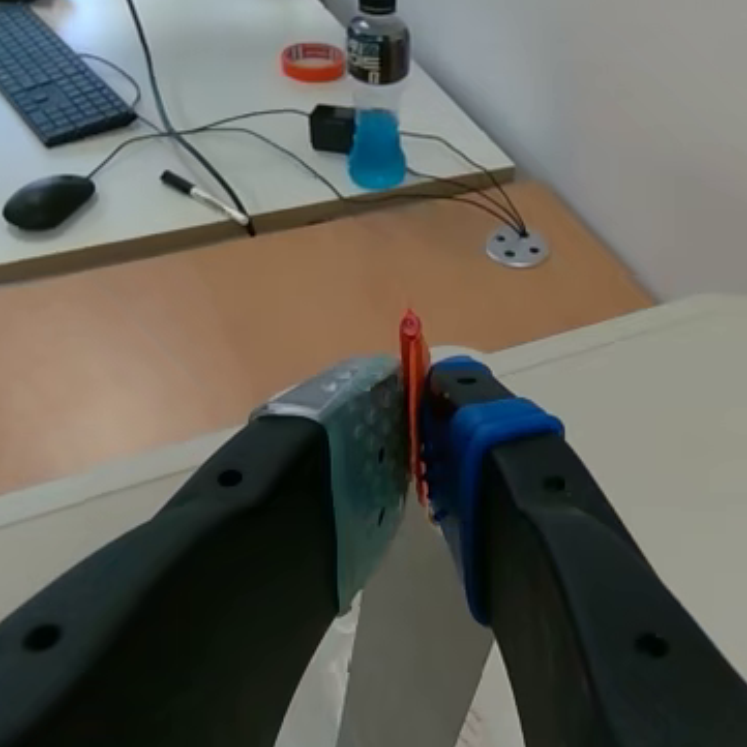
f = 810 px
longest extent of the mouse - 93 millimeters
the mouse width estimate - 56 millimeters
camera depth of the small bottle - 841 millimeters
